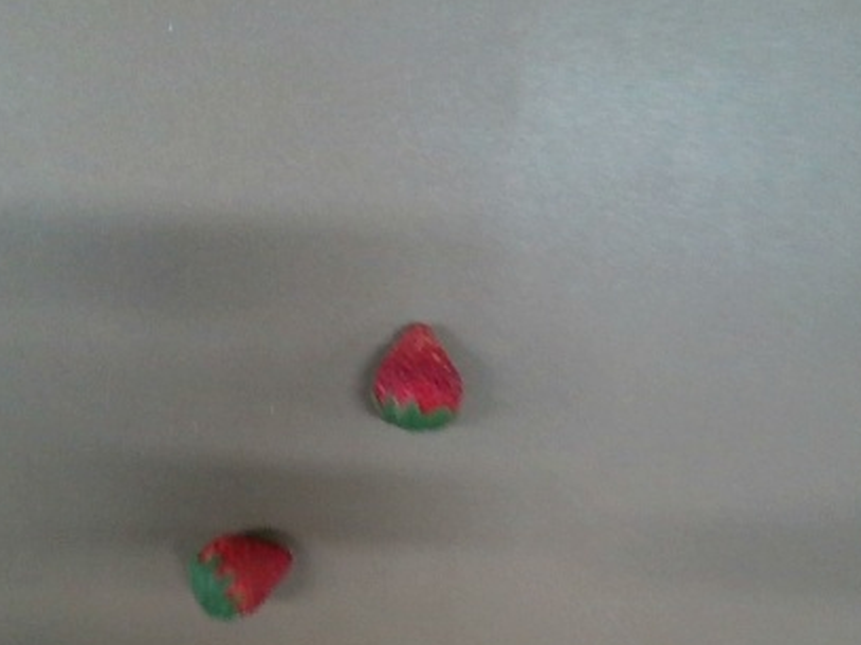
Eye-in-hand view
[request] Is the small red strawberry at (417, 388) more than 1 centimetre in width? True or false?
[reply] true
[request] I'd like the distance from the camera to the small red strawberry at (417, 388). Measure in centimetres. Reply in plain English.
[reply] Around 27.8 centimetres.
